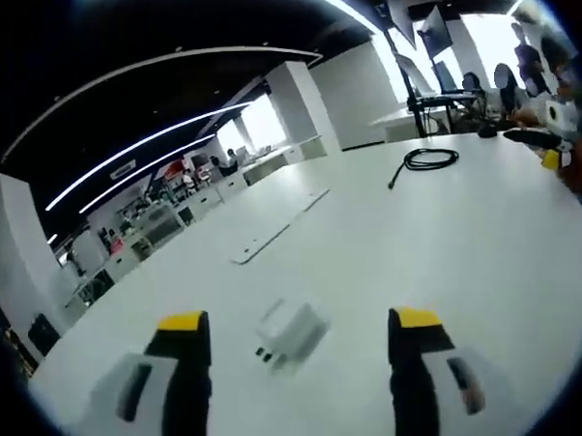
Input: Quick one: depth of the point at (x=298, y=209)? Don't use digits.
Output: four hundred seventy-six millimetres
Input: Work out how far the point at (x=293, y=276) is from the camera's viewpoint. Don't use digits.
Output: two hundred sixty-four millimetres
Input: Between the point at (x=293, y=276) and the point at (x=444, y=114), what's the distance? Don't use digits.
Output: one thousand nine hundred fifty-three millimetres
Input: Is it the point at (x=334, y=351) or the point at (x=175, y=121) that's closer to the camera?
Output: the point at (x=334, y=351)
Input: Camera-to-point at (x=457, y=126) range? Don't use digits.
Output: one thousand one hundred twenty-one millimetres
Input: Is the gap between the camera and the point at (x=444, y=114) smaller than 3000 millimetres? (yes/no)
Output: yes
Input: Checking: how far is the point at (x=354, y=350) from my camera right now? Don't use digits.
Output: one hundred thirty-eight millimetres
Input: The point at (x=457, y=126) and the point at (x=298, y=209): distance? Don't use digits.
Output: one thousand six hundred sixty-five millimetres
